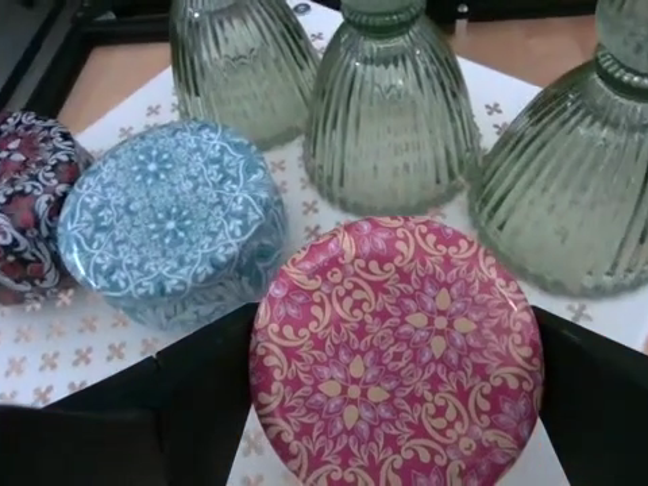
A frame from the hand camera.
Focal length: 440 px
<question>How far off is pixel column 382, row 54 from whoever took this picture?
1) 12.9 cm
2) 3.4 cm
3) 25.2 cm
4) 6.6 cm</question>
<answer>1</answer>
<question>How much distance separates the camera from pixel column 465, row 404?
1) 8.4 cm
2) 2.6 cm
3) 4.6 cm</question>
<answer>1</answer>
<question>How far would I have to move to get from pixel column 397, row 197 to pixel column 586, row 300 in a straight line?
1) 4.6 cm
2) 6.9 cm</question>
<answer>2</answer>
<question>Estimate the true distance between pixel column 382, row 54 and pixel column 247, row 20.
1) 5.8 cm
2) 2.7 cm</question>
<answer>1</answer>
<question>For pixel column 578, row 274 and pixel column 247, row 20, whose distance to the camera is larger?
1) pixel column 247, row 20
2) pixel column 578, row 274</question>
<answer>1</answer>
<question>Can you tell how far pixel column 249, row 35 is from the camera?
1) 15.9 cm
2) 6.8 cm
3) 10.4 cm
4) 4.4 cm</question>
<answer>1</answer>
